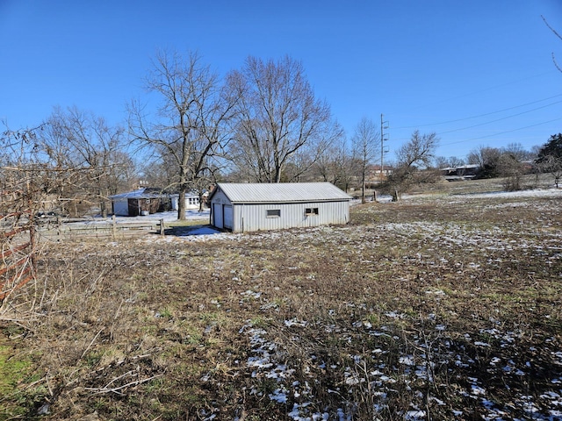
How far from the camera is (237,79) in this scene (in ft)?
97.2

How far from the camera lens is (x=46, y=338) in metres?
4.87

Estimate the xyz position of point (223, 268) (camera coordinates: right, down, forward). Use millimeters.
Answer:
(-1882, 1910, 9938)

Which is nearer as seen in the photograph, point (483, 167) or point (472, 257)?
point (472, 257)

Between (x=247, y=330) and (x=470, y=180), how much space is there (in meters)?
73.8

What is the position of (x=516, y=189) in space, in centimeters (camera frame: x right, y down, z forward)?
(2870, -262, 3697)

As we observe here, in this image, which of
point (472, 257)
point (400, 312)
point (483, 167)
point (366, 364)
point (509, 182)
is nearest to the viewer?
point (366, 364)

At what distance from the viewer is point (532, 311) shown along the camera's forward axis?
5.73m

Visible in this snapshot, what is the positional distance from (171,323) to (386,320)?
4.02 meters

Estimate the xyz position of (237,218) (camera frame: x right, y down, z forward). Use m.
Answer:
(-2.74, 0.53, 19.14)

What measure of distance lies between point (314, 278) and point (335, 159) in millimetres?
37667

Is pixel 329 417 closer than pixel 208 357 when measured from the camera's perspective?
Yes

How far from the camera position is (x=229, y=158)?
1094 inches

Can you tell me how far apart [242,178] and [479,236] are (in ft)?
94.7

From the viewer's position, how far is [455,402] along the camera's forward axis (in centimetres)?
337

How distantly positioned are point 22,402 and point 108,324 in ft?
6.44

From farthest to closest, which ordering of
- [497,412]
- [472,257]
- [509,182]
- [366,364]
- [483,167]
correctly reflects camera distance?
[483,167] > [509,182] > [472,257] > [366,364] > [497,412]

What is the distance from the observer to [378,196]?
4791cm

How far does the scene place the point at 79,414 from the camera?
3.26 metres

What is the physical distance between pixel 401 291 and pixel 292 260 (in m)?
4.55

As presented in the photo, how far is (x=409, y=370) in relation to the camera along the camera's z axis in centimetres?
400

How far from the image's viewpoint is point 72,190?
14.1ft

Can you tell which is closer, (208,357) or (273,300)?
(208,357)
